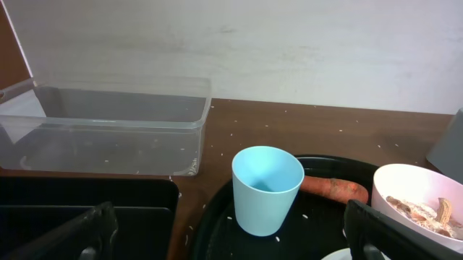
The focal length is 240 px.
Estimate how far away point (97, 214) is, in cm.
8.3
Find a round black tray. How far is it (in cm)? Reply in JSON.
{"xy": [323, 221], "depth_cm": 29.6}
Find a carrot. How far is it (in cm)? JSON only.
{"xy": [334, 188], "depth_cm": 31.2}
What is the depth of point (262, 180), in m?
0.295
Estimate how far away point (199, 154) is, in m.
0.341
